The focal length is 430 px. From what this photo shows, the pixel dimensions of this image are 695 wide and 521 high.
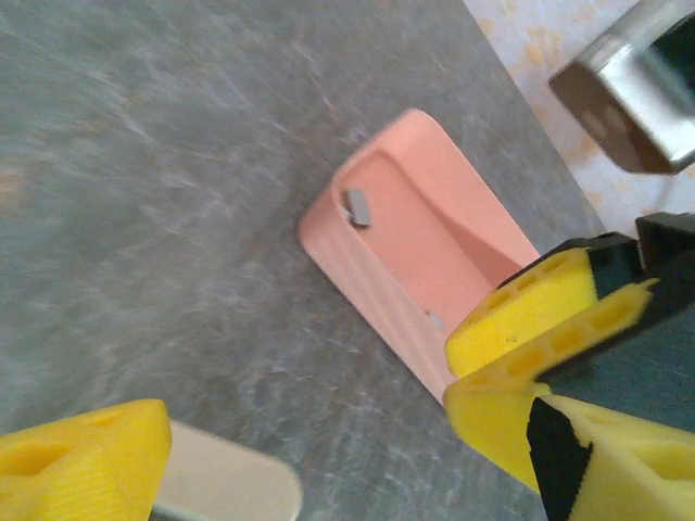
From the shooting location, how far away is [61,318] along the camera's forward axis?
0.15m

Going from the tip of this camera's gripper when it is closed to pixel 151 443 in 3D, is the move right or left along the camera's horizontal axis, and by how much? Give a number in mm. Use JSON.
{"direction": "left", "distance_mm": 41}

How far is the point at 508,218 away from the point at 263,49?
19.8 centimetres

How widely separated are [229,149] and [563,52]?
515 millimetres

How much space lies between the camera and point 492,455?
0.12 m

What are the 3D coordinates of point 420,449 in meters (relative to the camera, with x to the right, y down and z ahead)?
(0.043, 0.102, 0.231)

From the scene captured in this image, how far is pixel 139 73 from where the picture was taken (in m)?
0.21

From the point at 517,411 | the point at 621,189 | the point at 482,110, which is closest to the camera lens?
the point at 517,411

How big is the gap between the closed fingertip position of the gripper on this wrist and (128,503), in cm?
4.5

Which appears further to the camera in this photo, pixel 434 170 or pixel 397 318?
pixel 434 170

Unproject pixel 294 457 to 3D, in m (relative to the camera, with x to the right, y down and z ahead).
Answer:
(-0.021, 0.086, 0.187)

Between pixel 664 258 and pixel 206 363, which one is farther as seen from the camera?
pixel 206 363

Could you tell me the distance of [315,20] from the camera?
0.32m

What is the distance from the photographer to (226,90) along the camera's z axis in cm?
24.1

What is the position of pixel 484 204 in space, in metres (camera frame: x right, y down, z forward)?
(0.098, -0.039, 0.295)

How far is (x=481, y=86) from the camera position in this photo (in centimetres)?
47.4

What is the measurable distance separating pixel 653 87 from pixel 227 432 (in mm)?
181

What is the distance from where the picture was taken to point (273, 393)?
0.19 metres

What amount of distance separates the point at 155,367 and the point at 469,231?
22.9 cm

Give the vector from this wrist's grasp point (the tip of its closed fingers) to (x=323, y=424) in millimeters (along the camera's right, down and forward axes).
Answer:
(-10, 42, 107)

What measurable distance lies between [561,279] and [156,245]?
16.2 cm

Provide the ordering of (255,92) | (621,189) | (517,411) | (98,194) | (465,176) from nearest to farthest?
(517,411) < (98,194) < (255,92) < (465,176) < (621,189)

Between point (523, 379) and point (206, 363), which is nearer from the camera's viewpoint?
point (523, 379)

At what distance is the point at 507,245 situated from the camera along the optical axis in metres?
0.30

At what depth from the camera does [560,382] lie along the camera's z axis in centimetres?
9.8

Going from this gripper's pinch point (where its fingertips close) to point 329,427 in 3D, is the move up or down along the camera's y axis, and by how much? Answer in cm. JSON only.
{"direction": "down", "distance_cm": 4.4}
